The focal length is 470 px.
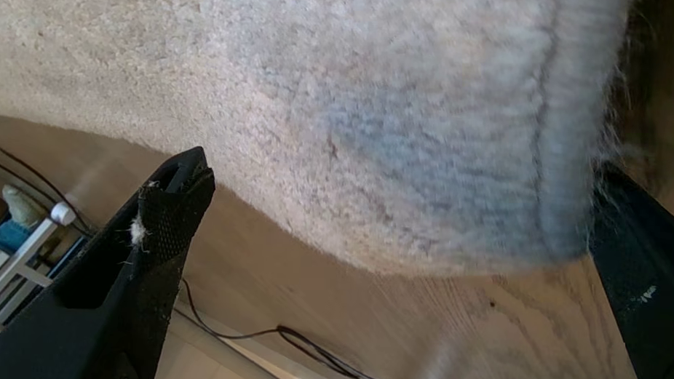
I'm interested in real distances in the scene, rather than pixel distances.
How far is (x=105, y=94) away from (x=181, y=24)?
17.2 centimetres

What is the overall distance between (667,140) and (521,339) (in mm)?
255

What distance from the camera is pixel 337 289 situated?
50.5cm

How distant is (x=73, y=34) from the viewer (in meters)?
0.296

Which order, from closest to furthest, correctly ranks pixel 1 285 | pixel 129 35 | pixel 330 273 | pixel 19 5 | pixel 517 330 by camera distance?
pixel 129 35 < pixel 19 5 < pixel 517 330 < pixel 330 273 < pixel 1 285

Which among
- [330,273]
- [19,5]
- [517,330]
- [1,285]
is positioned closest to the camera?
[19,5]

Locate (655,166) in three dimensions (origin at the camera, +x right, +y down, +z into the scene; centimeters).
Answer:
(11.1, -0.8, 16.1)

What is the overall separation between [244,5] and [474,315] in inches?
11.64

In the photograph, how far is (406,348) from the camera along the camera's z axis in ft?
1.907

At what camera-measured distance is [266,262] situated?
22.54 inches

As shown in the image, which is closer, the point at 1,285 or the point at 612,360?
the point at 612,360

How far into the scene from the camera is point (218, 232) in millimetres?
564

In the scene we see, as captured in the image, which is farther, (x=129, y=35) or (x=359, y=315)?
(x=359, y=315)

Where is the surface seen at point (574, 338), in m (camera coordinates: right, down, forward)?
(0.161, 0.102, 0.315)

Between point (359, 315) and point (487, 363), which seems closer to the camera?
point (487, 363)

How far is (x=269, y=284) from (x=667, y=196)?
0.554 meters

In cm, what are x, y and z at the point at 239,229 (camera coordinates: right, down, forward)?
(-10.5, 4.3, 50.8)

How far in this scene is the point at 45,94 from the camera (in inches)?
17.07

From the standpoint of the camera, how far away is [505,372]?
0.461 m

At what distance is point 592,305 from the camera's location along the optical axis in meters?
0.265

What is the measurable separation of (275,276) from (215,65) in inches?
16.47

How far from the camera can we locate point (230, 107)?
0.240m

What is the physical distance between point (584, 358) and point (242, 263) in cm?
44.8
